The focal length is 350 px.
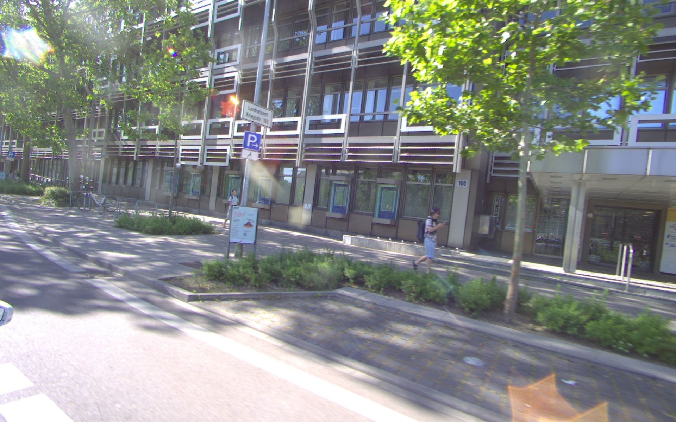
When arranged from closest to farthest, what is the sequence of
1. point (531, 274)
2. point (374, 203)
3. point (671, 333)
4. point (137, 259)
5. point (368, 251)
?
point (671, 333), point (137, 259), point (531, 274), point (368, 251), point (374, 203)

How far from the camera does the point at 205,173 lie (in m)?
22.4

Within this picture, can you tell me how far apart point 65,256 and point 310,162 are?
1184cm

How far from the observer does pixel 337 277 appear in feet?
22.2

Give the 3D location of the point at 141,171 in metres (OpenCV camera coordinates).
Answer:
(-15.04, -3.57, 26.37)

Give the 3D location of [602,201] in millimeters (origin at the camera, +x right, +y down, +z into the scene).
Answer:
(10336, -709, 13641)

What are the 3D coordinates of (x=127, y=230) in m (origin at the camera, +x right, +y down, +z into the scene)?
(-7.47, 0.33, 12.26)

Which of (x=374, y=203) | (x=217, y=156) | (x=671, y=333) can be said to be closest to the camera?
(x=671, y=333)

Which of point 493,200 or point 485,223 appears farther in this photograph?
point 493,200

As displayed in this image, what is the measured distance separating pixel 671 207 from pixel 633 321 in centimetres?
1062

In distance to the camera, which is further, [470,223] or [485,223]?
[485,223]

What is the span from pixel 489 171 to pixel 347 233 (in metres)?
6.70

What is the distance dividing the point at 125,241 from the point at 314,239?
734cm

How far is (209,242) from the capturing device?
1082 centimetres

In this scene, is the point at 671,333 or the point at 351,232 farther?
the point at 351,232

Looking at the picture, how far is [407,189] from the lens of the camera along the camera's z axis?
61.4 feet

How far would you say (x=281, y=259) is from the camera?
8.10 m

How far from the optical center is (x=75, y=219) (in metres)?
13.3

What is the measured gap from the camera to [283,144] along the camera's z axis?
17408 mm

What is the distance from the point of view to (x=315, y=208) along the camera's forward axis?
57.2 feet

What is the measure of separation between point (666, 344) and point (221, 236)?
11944mm

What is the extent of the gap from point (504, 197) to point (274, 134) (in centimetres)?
1145

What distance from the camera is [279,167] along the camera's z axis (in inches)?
752
